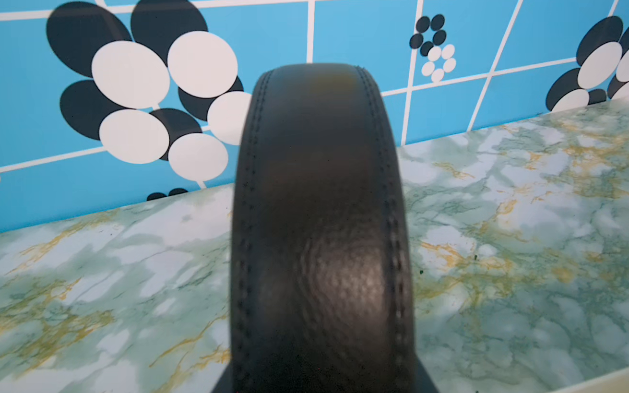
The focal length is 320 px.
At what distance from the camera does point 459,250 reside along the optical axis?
28.1 centimetres

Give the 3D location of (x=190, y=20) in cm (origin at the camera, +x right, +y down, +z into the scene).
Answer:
(-9.5, -12.7, 23.4)

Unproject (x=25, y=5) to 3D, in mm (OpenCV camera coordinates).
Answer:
(-193, -119, 203)

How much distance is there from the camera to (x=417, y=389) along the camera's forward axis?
7.2cm

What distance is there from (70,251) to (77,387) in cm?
11.8

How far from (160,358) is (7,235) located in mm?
212

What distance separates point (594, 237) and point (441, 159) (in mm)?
144

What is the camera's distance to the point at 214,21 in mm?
239

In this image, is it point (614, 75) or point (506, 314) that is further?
point (614, 75)

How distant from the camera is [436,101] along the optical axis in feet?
1.148

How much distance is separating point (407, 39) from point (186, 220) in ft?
0.876

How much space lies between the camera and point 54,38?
22.0cm

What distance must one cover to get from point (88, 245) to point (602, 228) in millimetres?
461

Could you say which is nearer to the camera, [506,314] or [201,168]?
[506,314]

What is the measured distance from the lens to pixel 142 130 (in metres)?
0.285

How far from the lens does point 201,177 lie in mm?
335

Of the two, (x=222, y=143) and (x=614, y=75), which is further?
(x=614, y=75)

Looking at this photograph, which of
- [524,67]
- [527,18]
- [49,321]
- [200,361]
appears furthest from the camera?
[524,67]

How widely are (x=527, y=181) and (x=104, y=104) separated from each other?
40.2cm

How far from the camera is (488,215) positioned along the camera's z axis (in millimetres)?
304

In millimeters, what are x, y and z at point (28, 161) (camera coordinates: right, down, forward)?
(-248, -30, 278)

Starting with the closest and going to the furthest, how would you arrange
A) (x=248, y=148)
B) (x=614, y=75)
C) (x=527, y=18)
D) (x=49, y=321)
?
(x=248, y=148)
(x=49, y=321)
(x=527, y=18)
(x=614, y=75)

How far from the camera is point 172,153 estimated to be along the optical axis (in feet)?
1.013
